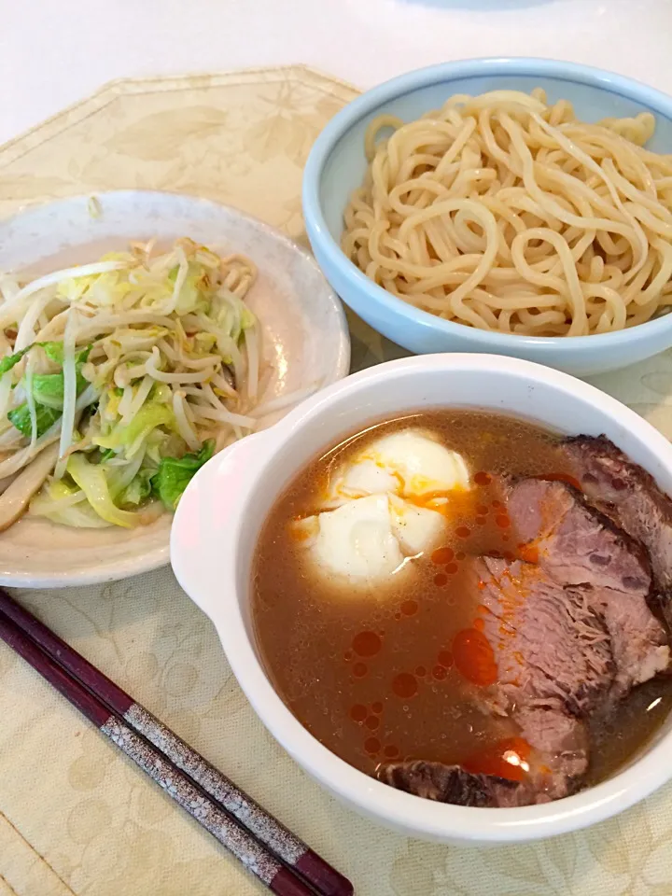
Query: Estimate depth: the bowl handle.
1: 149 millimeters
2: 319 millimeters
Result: 2: 319 millimeters
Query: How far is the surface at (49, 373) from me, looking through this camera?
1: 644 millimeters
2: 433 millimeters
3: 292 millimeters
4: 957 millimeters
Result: 2: 433 millimeters
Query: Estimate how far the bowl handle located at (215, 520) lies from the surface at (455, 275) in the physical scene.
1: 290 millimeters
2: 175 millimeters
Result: 2: 175 millimeters
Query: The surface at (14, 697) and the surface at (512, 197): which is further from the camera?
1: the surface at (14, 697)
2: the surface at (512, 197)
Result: 2: the surface at (512, 197)
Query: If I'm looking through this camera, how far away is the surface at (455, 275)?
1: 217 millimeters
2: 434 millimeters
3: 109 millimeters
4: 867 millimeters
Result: 2: 434 millimeters
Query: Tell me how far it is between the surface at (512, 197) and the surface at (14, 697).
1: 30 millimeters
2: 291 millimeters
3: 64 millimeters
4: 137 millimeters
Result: 2: 291 millimeters
